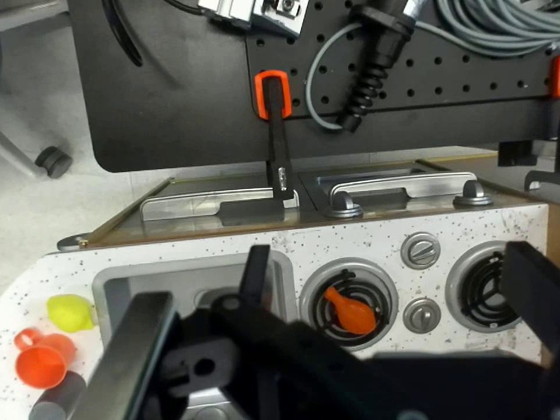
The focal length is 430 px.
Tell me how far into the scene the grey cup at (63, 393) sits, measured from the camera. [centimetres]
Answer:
~55.0 centimetres
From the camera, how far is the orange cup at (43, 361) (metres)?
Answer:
~0.548 metres
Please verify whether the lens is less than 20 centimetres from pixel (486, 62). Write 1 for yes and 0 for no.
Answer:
0
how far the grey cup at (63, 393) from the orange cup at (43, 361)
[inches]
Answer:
~1.8 inches
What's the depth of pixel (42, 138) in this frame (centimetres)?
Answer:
~105.0 centimetres
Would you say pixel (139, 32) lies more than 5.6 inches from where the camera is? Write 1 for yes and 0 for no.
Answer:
1
